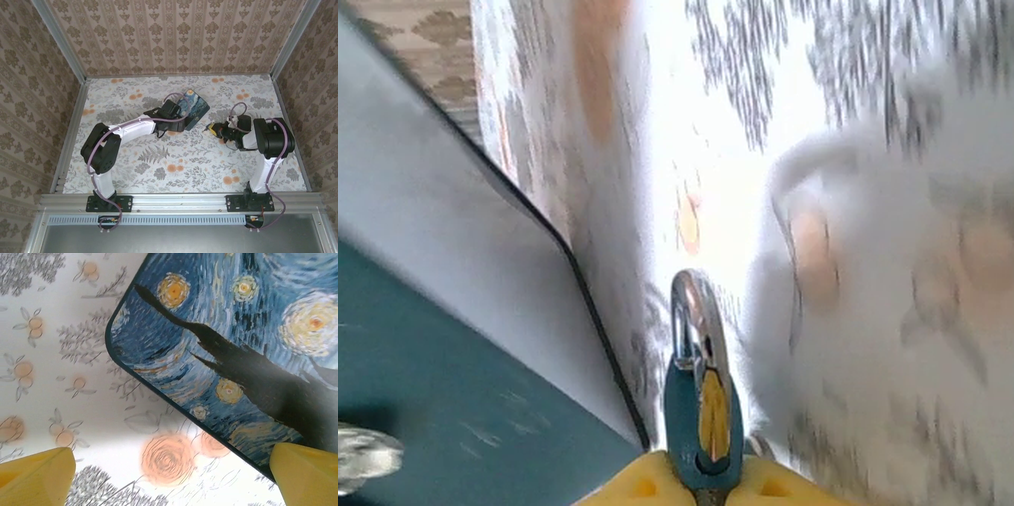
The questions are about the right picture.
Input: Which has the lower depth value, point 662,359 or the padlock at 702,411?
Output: padlock at 702,411
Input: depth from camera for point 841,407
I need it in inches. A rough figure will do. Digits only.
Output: 3
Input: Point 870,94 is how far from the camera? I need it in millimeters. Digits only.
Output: 64
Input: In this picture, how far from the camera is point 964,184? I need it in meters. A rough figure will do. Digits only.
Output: 0.05
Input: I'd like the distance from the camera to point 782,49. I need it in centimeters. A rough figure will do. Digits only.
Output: 8
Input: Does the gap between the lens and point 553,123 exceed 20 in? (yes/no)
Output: No
